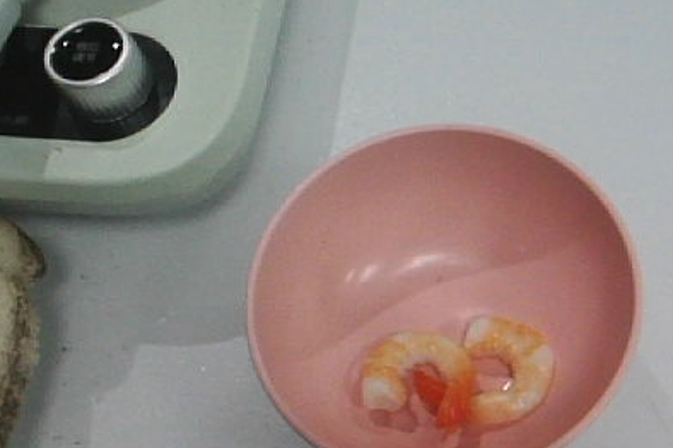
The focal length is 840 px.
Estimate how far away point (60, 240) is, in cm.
36.9
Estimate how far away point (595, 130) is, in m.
0.382
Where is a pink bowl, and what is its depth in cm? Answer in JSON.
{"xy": [429, 229], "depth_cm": 33.8}
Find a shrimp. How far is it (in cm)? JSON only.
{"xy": [497, 337], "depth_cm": 32.7}
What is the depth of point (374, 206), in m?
0.325
